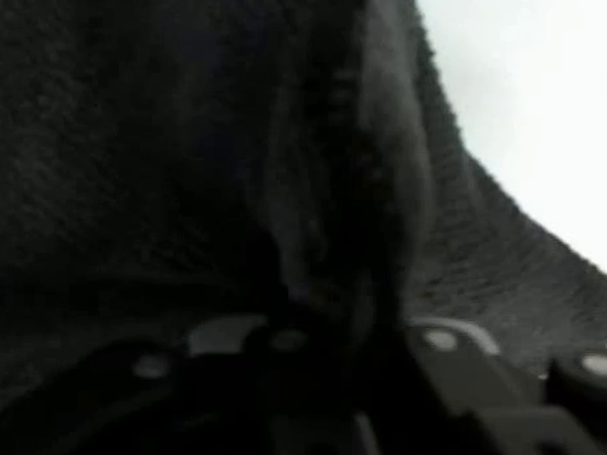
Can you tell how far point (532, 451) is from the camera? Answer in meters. 0.104m.
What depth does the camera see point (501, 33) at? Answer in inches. 9.7in.
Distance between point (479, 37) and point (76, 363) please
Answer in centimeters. 15.3cm.
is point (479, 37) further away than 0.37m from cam No.
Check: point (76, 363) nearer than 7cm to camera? No.
